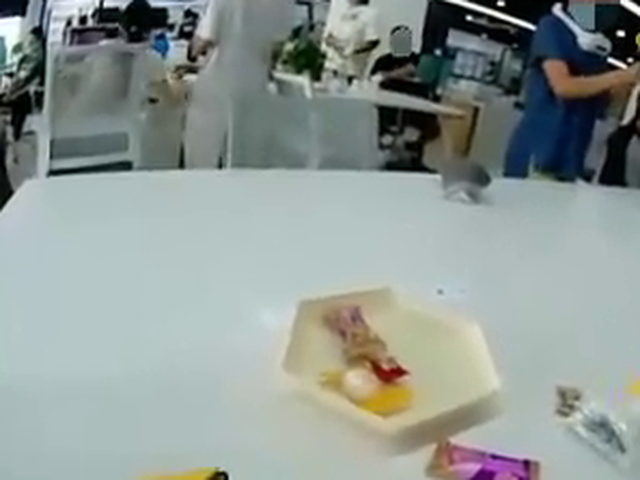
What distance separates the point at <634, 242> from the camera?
approximately 902 mm
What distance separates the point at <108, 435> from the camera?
approximately 327 mm
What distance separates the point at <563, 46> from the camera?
approximately 1328 mm
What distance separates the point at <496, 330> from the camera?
approximately 517 mm
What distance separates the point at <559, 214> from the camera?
approximately 1019 mm
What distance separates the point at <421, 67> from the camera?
approximately 3891 mm
